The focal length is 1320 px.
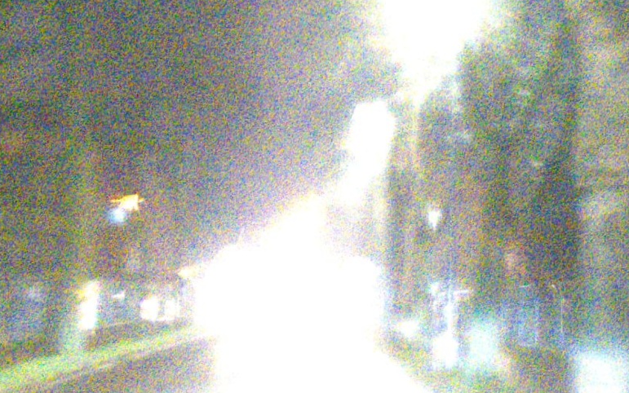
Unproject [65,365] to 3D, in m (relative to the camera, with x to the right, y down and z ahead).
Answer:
(-5.06, 3.28, 26.74)

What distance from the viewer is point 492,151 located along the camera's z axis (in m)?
23.3

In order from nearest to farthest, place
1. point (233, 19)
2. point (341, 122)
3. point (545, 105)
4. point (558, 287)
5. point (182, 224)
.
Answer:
point (558, 287) < point (545, 105) < point (233, 19) < point (182, 224) < point (341, 122)

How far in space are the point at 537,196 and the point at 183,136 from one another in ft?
112

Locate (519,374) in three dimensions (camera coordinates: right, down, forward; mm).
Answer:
(3560, 2954, 22708)

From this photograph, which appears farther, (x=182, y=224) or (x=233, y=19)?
(x=182, y=224)

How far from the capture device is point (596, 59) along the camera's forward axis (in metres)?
13.8

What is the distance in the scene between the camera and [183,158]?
185 ft

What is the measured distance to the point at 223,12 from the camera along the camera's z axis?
108 feet

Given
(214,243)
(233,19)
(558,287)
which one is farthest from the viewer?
(214,243)

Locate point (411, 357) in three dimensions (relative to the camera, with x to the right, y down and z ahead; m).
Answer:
(2.41, 3.83, 32.57)

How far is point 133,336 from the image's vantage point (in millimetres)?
41988

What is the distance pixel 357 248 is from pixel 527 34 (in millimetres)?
53705

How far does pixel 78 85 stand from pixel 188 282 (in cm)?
4099

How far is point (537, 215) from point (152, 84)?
2213cm

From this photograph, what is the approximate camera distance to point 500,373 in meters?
23.0

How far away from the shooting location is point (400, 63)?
37.4 metres

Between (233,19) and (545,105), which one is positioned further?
(233,19)

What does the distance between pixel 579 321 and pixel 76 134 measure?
18.6m

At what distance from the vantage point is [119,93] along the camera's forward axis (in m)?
42.6

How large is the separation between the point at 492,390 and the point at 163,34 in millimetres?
16557

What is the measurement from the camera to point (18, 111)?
19330 mm

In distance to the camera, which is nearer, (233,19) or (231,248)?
(233,19)
